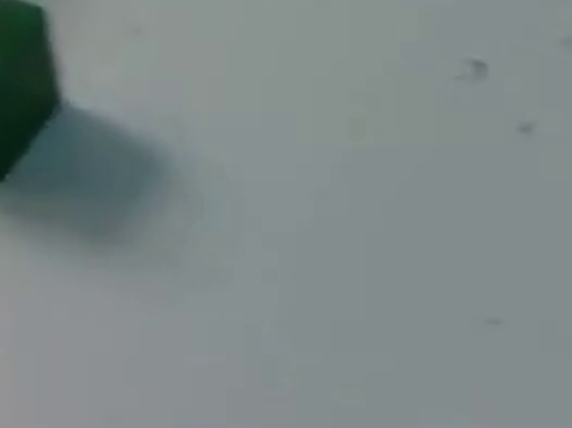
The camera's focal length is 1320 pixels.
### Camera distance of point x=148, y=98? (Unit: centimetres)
53.8 cm

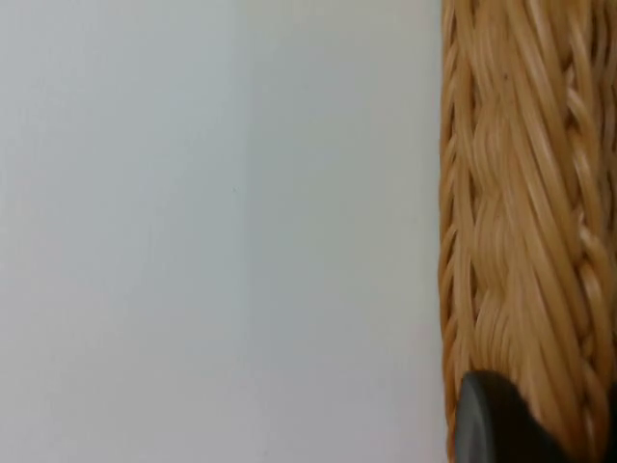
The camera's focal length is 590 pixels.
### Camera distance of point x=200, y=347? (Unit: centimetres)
15.9 cm

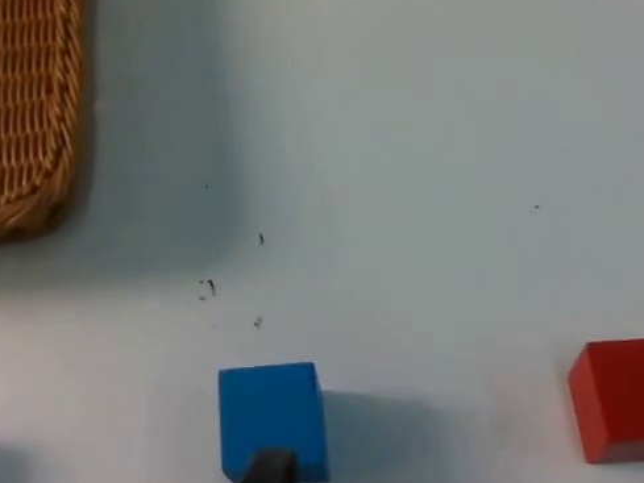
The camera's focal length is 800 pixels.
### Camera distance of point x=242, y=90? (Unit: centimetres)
54.2 cm

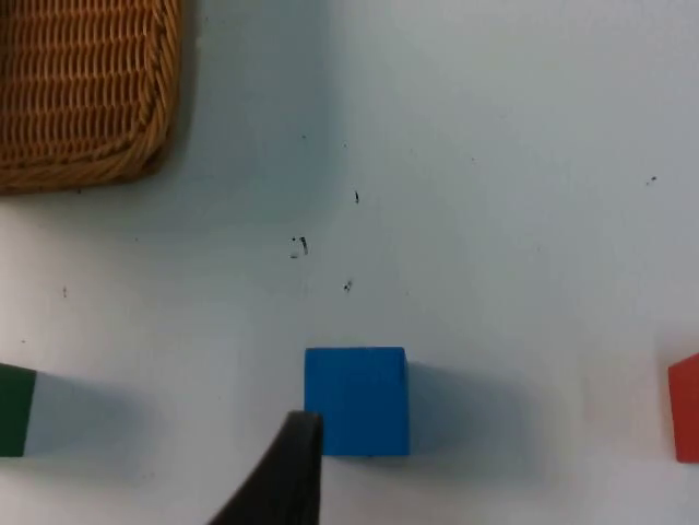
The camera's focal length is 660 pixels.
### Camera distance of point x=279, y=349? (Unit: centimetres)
37.7 cm

